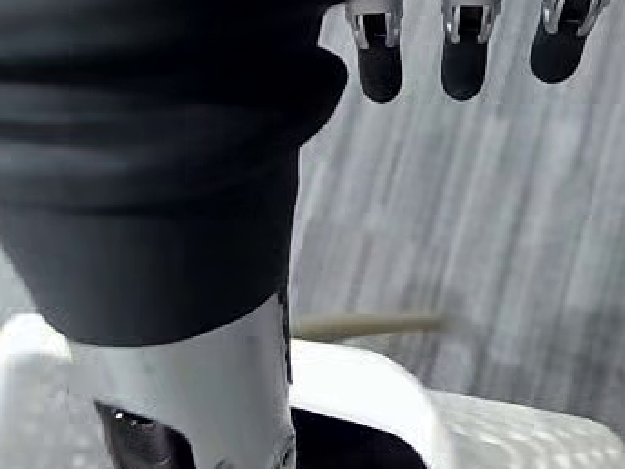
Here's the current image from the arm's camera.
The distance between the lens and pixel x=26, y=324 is 12.5 in.
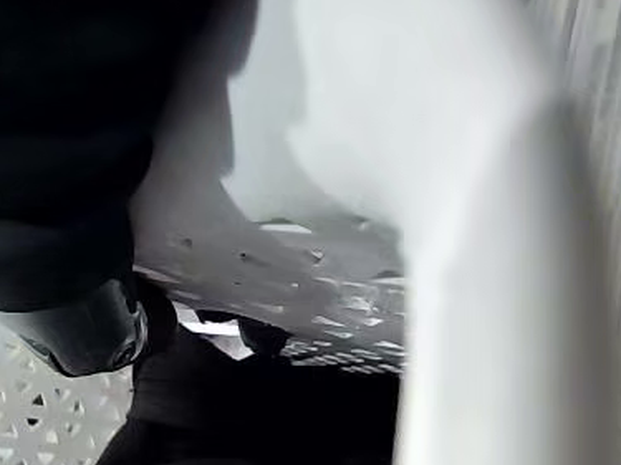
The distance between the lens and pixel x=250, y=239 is 3.1 in.
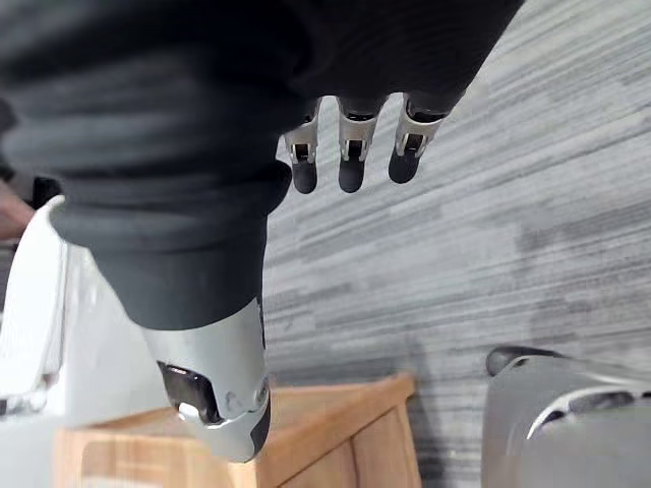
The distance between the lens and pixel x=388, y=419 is 17.4 in.
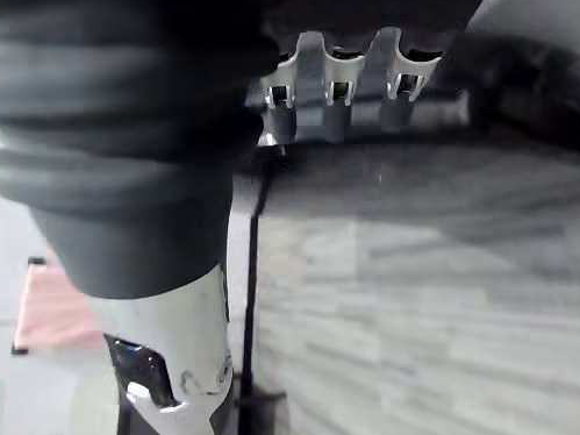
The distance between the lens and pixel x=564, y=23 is 7.5 in.
